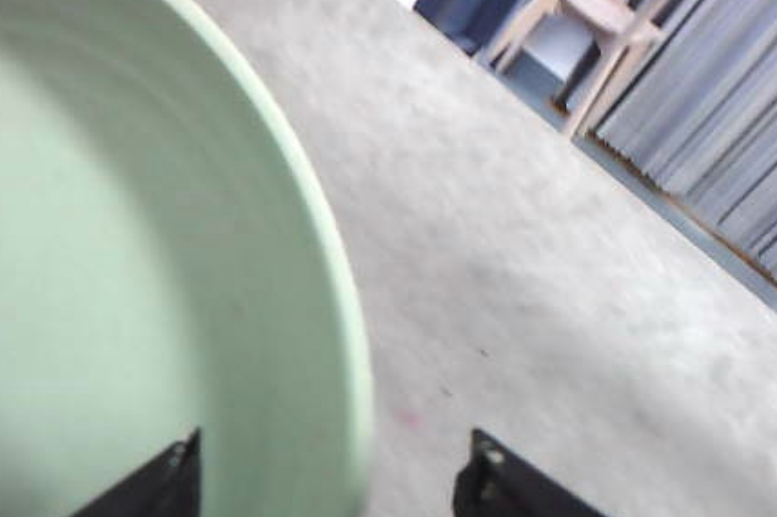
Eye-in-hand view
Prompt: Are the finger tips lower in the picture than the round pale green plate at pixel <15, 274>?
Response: Yes.

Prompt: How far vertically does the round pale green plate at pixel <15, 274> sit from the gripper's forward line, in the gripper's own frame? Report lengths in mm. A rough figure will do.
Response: The end-effector-frame vertical offset from the gripper line to the round pale green plate at pixel <15, 274> comes out to 8mm up.

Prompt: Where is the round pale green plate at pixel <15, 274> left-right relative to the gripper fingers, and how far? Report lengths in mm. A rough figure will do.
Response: Relative to the jaws, the side-to-side position of the round pale green plate at pixel <15, 274> is 75mm to the left.

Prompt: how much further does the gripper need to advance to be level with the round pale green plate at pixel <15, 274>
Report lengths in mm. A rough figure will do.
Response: Ignoring sideways offset, the round pale green plate at pixel <15, 274> is ahead of the fingertips along the gripper's axis by 68mm.

